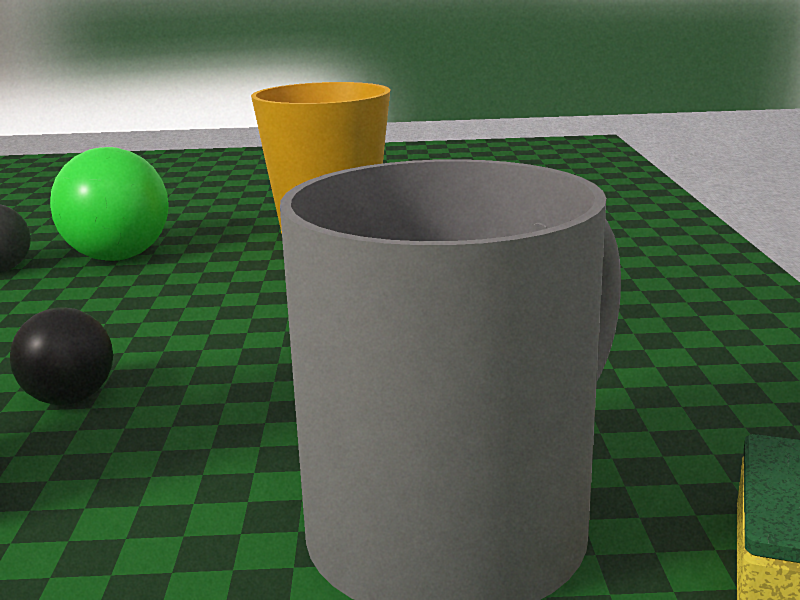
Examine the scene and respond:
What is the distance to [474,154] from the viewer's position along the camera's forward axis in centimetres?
80.2

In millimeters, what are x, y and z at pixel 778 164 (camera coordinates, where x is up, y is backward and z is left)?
(532, -3665, -1486)

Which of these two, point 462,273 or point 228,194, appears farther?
point 228,194

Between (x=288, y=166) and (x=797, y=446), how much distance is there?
34.0cm

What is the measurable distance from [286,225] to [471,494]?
0.085 meters

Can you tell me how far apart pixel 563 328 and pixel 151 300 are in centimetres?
31.1

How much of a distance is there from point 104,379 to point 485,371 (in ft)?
0.683

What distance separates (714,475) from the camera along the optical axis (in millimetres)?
322

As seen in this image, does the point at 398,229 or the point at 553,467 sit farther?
the point at 398,229

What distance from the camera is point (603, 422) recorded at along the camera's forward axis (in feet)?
1.177

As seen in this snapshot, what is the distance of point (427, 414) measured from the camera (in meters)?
0.235

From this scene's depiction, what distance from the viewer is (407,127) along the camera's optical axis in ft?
15.066

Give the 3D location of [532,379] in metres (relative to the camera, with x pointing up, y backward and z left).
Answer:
(-0.020, -0.237, -0.034)

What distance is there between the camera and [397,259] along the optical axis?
0.726ft

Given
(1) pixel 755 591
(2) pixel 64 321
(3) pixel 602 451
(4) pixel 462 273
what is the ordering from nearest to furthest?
(4) pixel 462 273 → (1) pixel 755 591 → (3) pixel 602 451 → (2) pixel 64 321

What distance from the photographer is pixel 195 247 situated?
580mm

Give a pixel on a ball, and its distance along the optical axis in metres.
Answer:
[61,356], 0.364 metres

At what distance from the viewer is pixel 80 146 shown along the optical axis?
172.66 inches
